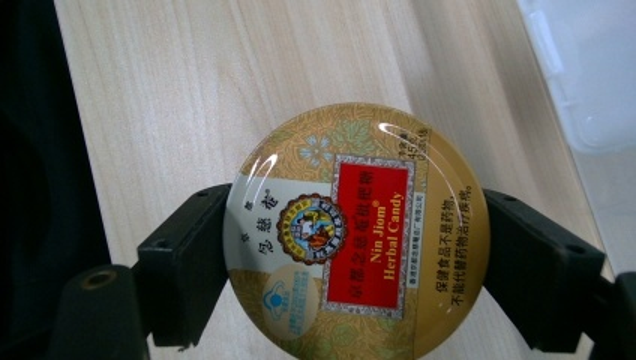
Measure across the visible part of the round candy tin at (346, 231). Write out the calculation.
Real span ≈ 6.6 cm
Endpoints: (224, 231), (488, 231)
Apparent span = 488 - 224 = 264 px
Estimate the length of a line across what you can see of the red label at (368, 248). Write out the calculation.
Real span ≈ 3.4 cm
Endpoints: (363, 305), (376, 166)
Apparent span = √((376 - 363)² + (305 - 166)²) = 140 px
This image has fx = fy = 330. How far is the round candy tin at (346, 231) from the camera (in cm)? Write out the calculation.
Distance from the camera = focal length × real span / apparent span = 330 × 6.6 / 264 = 8.2 cm
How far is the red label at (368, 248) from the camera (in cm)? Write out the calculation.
Distance from the camera = focal length × real span / apparent span = 330 × 3.4 / 140 = 8.0 cm
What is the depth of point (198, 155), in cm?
14.8
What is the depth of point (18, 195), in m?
0.20
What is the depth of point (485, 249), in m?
0.08
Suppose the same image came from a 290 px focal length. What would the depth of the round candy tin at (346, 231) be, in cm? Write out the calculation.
Distance from the camera = focal length × real span / apparent span = 290 × 6.6 / 264 = 7.2 cm
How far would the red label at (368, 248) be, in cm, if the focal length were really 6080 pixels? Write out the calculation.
Distance from the camera = focal length × real span / apparent span = 6080 × 3.4 / 140 = 147.7 cm
